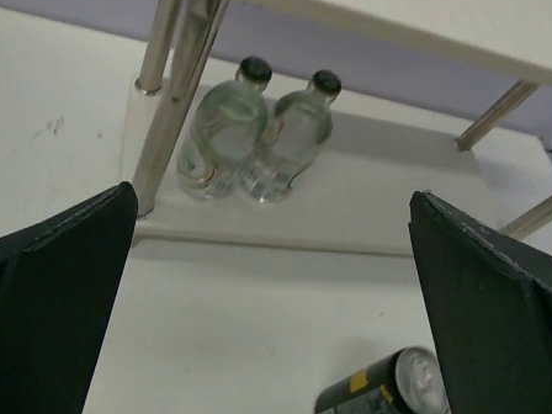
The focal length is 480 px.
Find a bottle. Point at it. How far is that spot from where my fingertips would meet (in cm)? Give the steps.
Where the fingertips would meet: pixel (271, 199), depth ~ 14.9 cm
Bottle: pixel (231, 120), depth ~ 41.3 cm
Forward = object depth - fingertip depth = 41.3 - 14.9 = 26.4 cm
Right of the fingertips ~ -4.5 cm
Down from the fingertips ~ -3.7 cm
Straight-line distance = sqrt(forward**2 + right**2 + down**2) = sqrt(26.4**2 + (-4.5)**2 + (-3.7)**2) = 27.0 cm
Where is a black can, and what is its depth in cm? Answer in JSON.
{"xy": [397, 394], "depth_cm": 37.1}
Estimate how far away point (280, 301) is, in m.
0.534
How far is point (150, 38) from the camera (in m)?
0.498
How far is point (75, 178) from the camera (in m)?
0.523
